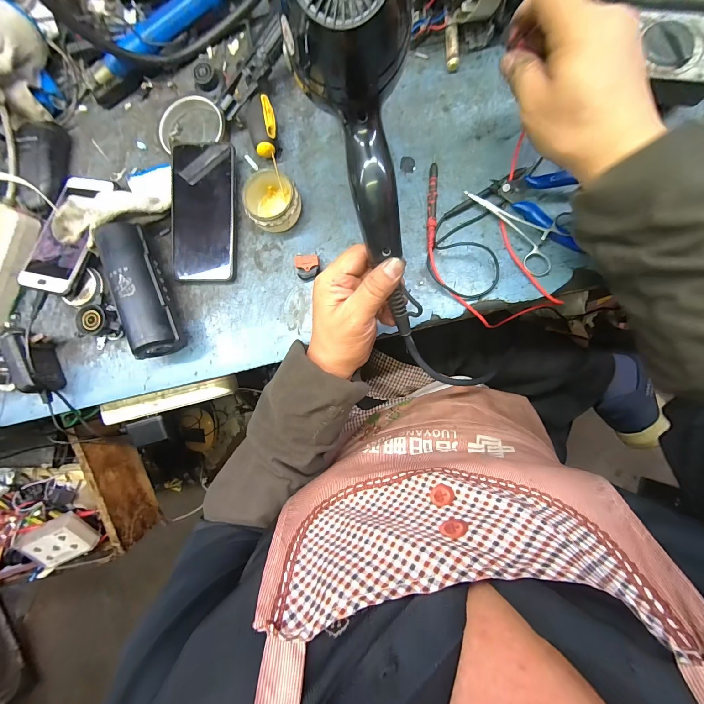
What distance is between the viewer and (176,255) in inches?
14.48

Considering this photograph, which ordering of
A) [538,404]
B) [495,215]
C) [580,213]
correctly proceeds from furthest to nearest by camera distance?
[538,404], [495,215], [580,213]

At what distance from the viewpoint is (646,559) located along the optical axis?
7.06 inches

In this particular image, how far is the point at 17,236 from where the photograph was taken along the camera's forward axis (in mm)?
369

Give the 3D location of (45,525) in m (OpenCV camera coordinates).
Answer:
(-0.519, 0.294, 0.516)

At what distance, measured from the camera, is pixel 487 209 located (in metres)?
0.341

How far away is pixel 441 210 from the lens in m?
0.351

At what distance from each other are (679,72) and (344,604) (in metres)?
0.527

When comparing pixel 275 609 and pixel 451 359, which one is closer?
pixel 275 609

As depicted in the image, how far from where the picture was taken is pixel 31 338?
357 millimetres

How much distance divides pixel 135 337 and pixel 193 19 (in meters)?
0.400

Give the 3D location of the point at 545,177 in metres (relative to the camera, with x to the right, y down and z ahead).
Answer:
(0.205, -0.185, 0.323)

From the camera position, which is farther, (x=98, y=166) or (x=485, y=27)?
(x=98, y=166)

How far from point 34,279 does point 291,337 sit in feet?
1.018

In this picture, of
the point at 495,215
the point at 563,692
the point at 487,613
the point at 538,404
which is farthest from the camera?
the point at 538,404

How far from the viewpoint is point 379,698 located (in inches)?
5.43

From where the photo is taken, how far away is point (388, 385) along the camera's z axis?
48.8 cm

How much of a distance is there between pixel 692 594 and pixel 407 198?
380 mm

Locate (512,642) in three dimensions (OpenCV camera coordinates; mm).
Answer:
(81, 147, 154)

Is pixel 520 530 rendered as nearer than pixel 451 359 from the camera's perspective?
Yes

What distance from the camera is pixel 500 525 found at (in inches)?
7.03

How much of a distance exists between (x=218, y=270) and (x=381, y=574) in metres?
0.344

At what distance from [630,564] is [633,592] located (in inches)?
0.75
